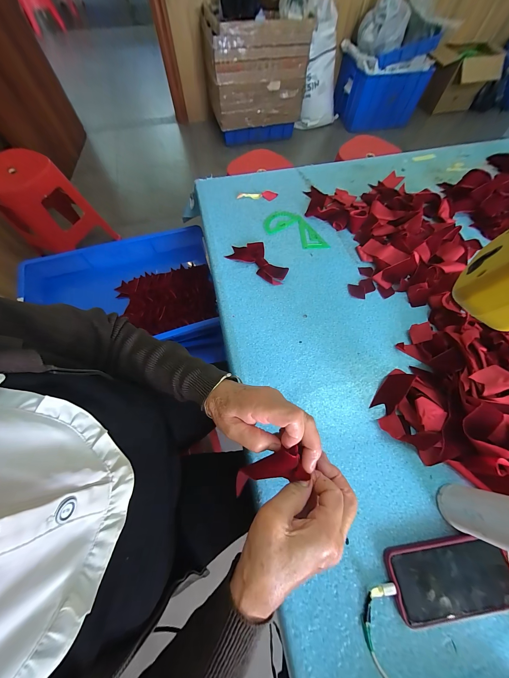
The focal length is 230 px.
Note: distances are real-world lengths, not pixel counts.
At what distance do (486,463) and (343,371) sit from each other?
232mm

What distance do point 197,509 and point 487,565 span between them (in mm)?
419

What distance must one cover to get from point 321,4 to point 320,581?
248.9cm

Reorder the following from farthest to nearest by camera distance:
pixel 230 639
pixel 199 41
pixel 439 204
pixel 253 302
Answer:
1. pixel 199 41
2. pixel 439 204
3. pixel 253 302
4. pixel 230 639

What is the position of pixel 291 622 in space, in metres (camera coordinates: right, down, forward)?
(0.048, 0.364, 0.289)

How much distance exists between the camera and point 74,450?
18.7 cm

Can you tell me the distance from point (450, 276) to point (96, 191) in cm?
220.3

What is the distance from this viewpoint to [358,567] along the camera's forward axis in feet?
1.026

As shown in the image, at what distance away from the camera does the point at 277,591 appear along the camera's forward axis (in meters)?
0.179

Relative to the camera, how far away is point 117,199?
168.0cm

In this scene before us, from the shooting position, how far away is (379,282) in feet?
1.620

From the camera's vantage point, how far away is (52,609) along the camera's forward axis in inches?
5.56

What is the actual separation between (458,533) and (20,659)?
1.562ft

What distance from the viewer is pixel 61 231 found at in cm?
124.9

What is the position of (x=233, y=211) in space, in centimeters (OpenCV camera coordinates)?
(-5.5, -33.3, 58.7)

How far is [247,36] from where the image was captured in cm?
140.5

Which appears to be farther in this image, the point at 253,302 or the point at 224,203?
the point at 224,203

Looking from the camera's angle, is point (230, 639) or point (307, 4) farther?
point (307, 4)

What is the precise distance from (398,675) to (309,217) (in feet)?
2.561

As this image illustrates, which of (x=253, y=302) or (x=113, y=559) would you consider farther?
(x=253, y=302)

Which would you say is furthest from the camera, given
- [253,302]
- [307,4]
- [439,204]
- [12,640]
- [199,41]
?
[199,41]

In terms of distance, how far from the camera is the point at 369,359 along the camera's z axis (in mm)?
432

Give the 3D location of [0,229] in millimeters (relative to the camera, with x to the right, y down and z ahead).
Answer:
(-1303, -563, 1158)
